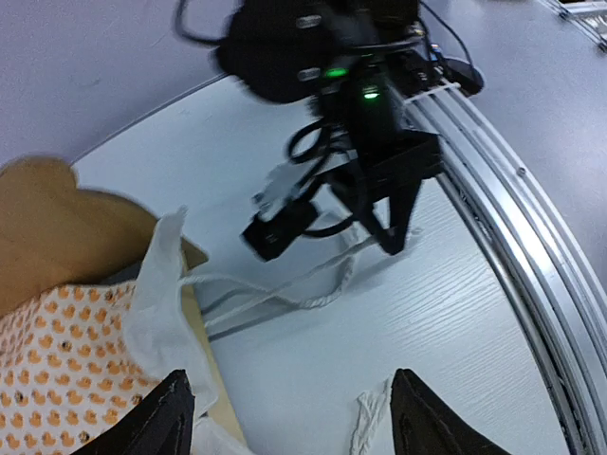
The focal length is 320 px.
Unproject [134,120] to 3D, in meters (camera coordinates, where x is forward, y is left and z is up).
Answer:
(0.577, 0.323, 0.204)

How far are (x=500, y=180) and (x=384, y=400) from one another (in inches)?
11.31

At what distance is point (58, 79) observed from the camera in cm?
45.9

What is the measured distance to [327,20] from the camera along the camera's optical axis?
0.125 meters

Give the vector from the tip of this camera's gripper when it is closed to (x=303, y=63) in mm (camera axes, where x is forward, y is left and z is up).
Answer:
(49, -5, 128)

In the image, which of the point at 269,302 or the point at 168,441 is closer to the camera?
the point at 168,441

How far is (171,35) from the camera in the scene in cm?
48.8

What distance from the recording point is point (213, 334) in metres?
0.351

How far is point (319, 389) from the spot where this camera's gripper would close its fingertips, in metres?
0.242

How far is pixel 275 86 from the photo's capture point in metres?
0.152

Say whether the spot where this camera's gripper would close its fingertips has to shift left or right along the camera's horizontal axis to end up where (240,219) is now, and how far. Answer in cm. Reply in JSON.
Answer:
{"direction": "left", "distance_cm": 6.9}

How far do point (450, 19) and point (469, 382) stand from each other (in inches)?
24.28

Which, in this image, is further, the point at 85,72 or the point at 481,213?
the point at 85,72

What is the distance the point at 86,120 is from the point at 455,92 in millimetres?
693

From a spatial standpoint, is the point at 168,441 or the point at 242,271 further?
the point at 242,271

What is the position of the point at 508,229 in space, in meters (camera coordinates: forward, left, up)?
(0.317, -0.247, -0.009)

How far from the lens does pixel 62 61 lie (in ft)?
1.425

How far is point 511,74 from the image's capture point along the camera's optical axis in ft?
1.341

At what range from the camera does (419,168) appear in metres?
0.213

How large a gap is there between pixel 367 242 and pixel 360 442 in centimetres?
21.2

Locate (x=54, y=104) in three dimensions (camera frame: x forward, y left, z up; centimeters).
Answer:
(49.6, 48.2, 23.5)

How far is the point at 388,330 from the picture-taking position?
1.026ft

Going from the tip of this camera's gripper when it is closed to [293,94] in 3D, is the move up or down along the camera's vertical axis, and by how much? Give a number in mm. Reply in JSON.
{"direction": "up", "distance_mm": 116}

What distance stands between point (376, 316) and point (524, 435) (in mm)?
220

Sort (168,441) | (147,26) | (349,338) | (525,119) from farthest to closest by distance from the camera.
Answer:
(147,26) → (525,119) → (349,338) → (168,441)

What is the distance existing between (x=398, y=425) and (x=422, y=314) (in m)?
0.251

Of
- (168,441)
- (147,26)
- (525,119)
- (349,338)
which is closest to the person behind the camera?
(168,441)
